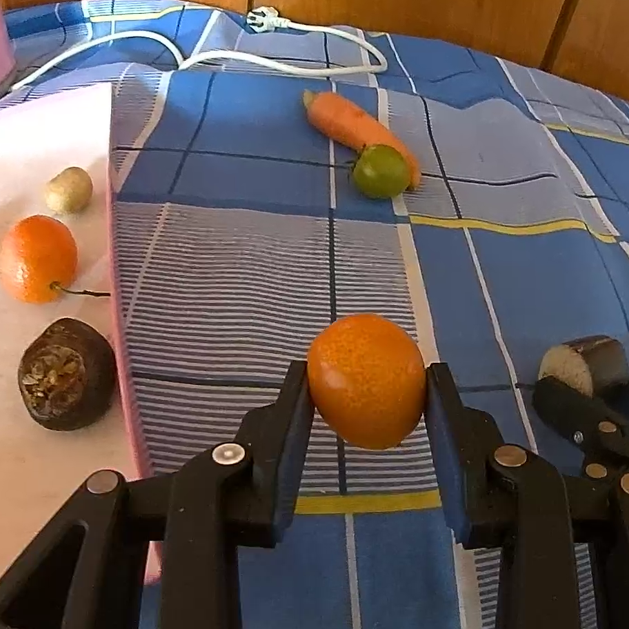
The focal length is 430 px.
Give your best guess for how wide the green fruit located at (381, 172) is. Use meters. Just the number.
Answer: 0.034
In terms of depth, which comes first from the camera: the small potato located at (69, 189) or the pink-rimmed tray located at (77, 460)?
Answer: pink-rimmed tray
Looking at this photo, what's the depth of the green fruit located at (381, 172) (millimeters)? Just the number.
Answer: 240
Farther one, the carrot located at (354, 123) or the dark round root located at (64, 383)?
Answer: carrot
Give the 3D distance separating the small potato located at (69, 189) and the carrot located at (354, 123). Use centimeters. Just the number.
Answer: 18.2
